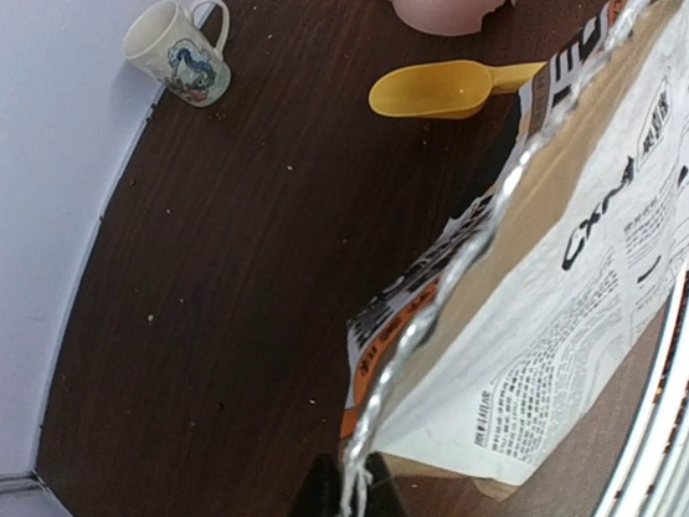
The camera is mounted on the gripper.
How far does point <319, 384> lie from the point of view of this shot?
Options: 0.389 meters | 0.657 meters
0.389 meters

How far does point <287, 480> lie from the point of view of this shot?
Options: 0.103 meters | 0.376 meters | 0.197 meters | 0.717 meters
0.376 meters

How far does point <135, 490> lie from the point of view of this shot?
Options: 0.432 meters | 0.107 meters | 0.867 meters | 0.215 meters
0.432 meters

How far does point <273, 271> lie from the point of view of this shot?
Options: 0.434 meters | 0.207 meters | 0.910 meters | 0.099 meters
0.434 meters

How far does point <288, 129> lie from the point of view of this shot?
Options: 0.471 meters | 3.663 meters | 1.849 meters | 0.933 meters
0.471 meters

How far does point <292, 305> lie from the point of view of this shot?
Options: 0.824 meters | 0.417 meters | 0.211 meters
0.417 meters

